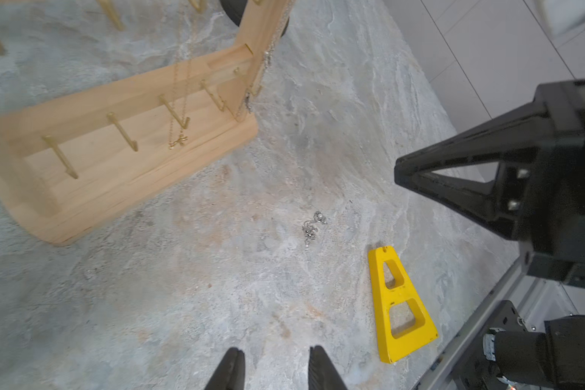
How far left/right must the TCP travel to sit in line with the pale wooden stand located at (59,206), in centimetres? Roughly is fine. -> 18 to the left
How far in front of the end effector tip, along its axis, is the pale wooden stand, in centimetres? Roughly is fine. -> 13
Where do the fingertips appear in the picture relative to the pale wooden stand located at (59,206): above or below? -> below
